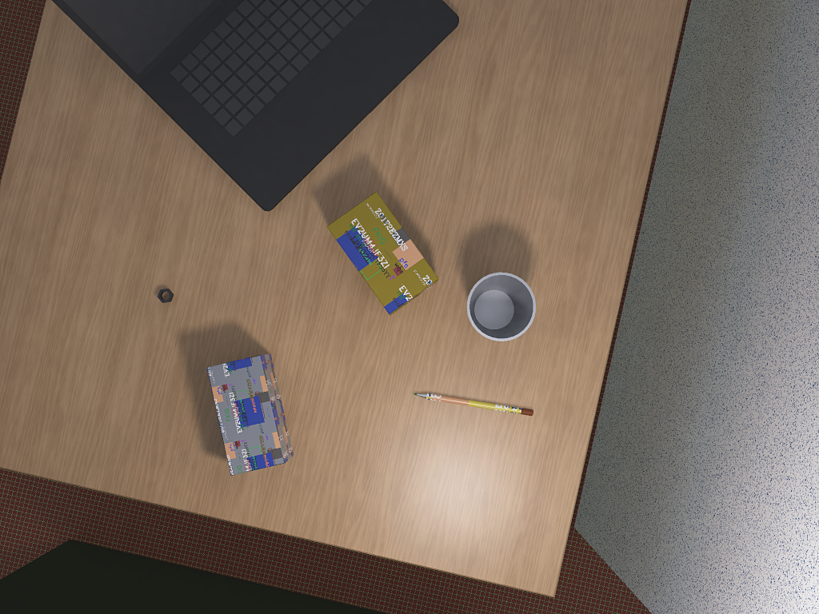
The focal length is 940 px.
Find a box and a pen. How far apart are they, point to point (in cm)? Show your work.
Box: pixel (250, 413), depth ≈ 106.2 cm
Pen: pixel (476, 404), depth ≈ 113.4 cm
Gap across the image ≈ 26.1 cm
Depth gap = 113.4 − 106.2 = 7.2 cm
Distance = √(gap across the image² + depth gap²) = √(26.1² + 7.2²) = 27.1 cm
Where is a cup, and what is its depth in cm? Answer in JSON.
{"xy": [501, 306], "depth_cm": 114.3}
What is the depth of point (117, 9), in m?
1.068
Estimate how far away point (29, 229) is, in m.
1.150
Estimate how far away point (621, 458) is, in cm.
155.5
